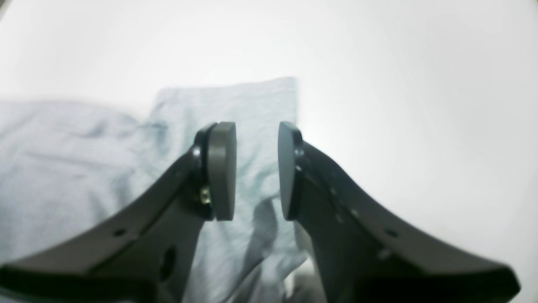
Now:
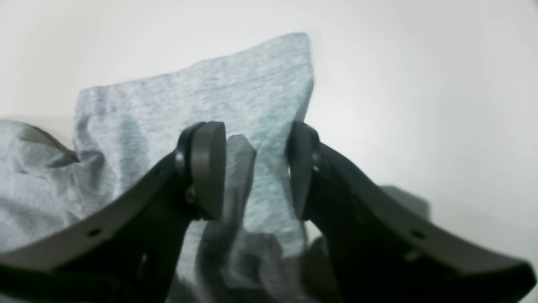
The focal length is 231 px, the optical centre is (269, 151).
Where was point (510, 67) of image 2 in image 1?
[369, 102]
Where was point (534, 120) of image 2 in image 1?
[377, 122]
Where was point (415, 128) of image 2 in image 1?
[335, 122]
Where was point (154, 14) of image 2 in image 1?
[213, 58]
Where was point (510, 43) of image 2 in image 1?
[370, 94]
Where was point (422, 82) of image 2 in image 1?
[338, 105]
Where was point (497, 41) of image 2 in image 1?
[366, 93]
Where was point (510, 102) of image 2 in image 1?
[369, 115]
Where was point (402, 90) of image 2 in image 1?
[331, 107]
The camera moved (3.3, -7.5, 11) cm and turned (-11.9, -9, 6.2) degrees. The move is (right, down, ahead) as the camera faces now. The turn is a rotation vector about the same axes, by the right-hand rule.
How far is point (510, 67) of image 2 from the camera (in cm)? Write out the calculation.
Match in image 1: (369, 102)
Lens distortion: small
Corrected for the turn = (369, 102) rotated by (11.9, 9, -6.2) degrees = (416, 27)
Disparity in x = 416 − 510 = -94 px
Pixels from centre = 416 − 269 = 147 px
Depth = (focal length × move right − pixels from centre × move ahead) ÷ disparity = (231 × 3.3 − 147 × 11) ÷ (-94) = (762.3 − 1617) ÷ (-94) = -854.7 ÷ (-94) = 9.1 cm
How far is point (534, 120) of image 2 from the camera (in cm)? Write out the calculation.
Match in image 1: (377, 122)
Lens distortion: too large to triangulate
Estimated depth ≈ 8.6 cm
